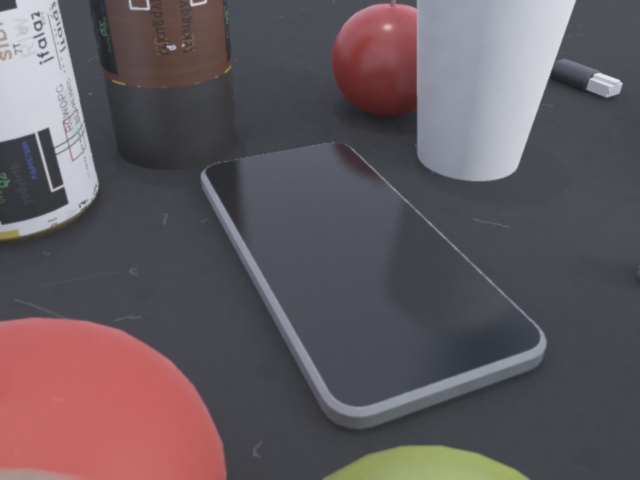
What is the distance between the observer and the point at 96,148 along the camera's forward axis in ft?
1.000

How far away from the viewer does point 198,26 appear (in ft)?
0.844

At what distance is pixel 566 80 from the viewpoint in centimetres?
37.8

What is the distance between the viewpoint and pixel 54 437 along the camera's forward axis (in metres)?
0.089

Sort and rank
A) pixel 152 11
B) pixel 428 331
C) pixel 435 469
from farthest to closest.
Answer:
pixel 152 11
pixel 428 331
pixel 435 469

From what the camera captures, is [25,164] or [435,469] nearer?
[435,469]

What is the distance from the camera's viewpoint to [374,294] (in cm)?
20.2

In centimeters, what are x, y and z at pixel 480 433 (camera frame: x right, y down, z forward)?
(4.4, 5.3, 16.7)

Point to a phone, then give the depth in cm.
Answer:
[365, 285], 20.6 cm

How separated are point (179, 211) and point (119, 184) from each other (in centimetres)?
3.8

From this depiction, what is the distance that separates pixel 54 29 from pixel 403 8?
174mm

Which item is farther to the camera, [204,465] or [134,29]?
[134,29]

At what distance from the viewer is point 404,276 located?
210 mm

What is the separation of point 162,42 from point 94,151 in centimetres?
7.7

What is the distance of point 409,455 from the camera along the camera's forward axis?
0.331 ft

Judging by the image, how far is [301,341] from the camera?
184 millimetres

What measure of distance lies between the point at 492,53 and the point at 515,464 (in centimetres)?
15.7

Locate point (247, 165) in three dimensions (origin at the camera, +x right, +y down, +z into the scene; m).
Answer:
(-0.033, -0.033, 0.275)
